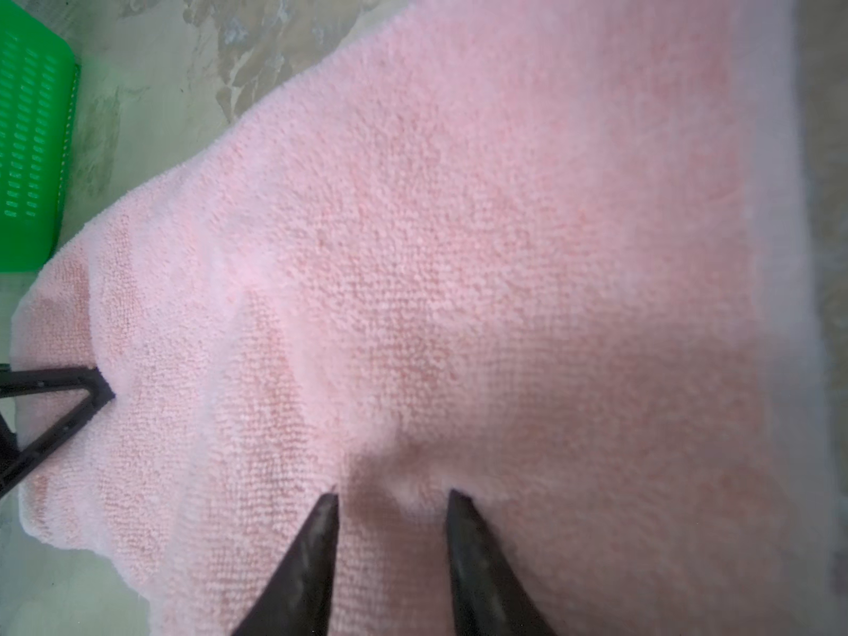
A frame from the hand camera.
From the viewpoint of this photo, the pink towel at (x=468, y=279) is 9.0cm away.
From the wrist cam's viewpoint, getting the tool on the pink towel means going up.
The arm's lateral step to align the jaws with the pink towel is 2.0cm to the right.
